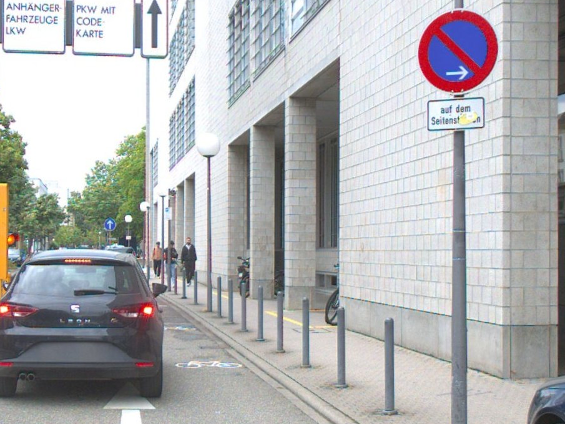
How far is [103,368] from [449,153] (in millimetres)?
5828

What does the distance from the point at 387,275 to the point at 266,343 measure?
2.14 metres

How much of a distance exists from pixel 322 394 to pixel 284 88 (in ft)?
48.5

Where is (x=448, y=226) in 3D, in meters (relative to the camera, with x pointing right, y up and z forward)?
(2.13, -0.18, 13.21)

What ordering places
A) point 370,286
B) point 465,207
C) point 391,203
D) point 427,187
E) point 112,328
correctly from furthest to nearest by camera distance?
1. point 370,286
2. point 391,203
3. point 427,187
4. point 465,207
5. point 112,328

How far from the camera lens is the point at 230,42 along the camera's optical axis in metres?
34.3

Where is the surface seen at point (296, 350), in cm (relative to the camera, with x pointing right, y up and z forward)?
(19, -191, 1465)

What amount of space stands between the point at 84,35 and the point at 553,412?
41.8 feet

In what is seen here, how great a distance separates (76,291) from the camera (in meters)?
9.43

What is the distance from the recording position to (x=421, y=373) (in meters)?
11.8

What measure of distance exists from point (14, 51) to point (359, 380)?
27.8ft

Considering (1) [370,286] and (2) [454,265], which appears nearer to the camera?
(2) [454,265]

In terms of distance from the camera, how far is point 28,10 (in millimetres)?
16378

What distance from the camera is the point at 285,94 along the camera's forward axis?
24.1 meters

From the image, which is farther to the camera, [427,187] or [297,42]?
[297,42]

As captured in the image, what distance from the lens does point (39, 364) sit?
30.3 feet

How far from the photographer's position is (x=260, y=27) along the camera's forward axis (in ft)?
95.2

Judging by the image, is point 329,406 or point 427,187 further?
point 427,187

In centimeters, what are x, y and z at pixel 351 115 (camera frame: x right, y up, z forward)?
(121, 161, 1799)

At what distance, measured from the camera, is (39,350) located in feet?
30.4

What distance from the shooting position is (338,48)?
62.5ft

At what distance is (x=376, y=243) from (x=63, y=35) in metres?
6.07

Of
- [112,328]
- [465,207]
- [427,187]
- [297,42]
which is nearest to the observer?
[112,328]
